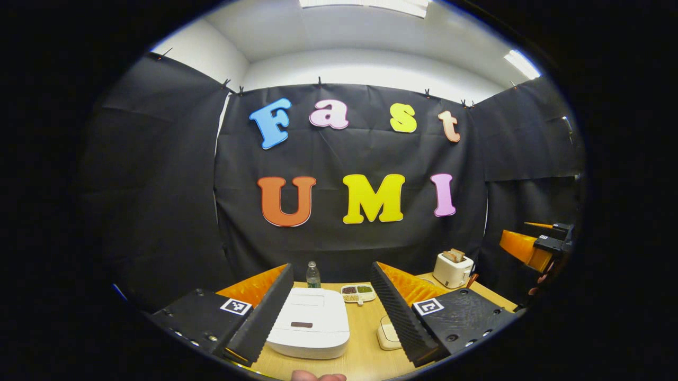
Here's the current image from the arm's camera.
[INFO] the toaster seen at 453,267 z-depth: 527 millimetres
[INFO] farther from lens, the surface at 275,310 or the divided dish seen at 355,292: the divided dish seen at 355,292
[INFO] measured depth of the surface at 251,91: 841 millimetres
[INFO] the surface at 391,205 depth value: 865 millimetres
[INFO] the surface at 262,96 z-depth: 854 millimetres
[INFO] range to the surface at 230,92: 806 millimetres
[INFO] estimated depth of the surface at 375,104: 876 millimetres
